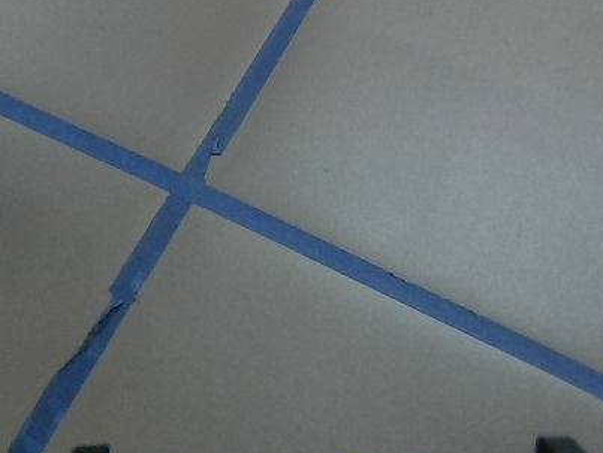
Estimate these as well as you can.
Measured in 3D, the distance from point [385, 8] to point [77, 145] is 16.4 centimetres.
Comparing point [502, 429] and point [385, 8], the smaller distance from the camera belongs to point [502, 429].
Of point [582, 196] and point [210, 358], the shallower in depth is point [210, 358].
